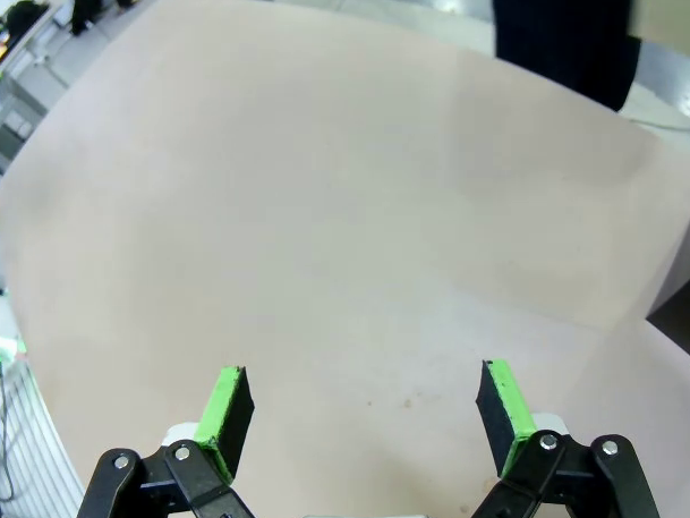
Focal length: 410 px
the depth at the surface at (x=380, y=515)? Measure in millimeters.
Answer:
Roughly 239 millimeters from the viewpoint.
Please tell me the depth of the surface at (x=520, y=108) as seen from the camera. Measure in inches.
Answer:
Its depth is about 13.0 inches.
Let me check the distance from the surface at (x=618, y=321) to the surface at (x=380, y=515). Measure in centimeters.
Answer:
Best guess: 21.0 centimeters.
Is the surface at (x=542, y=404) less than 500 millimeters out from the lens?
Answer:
Yes
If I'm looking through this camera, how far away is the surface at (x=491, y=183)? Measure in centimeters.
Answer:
It's 31.1 centimeters away.
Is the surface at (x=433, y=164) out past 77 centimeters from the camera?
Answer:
No
